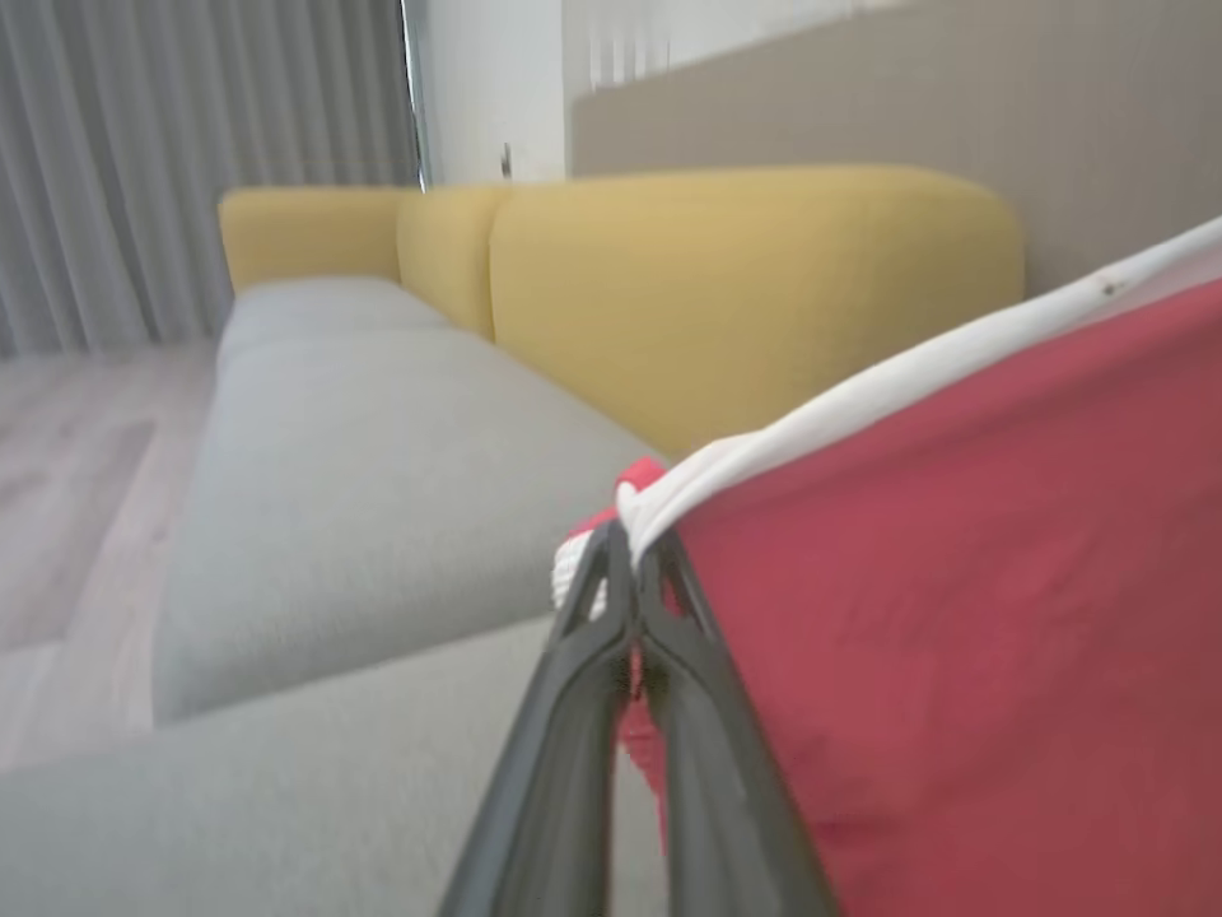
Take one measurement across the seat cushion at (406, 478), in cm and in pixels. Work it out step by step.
Actual size ~ 52.7 cm
Edge pixels: (176, 543), (609, 421)
Size in the image = sqrt((609 - 176)**2 + (543 - 421)**2) = 450 px
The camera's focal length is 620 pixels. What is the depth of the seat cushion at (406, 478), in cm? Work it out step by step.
Distance = focal length * actual size / size in the image = 620 * 52.7 / 450 = 72.6 cm
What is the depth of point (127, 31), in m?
2.556
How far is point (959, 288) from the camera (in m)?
0.624
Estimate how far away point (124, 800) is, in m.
0.300
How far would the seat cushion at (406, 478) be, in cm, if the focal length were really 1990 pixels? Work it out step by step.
Distance = focal length * actual size / size in the image = 1990 * 52.7 / 450 = 233.1 cm
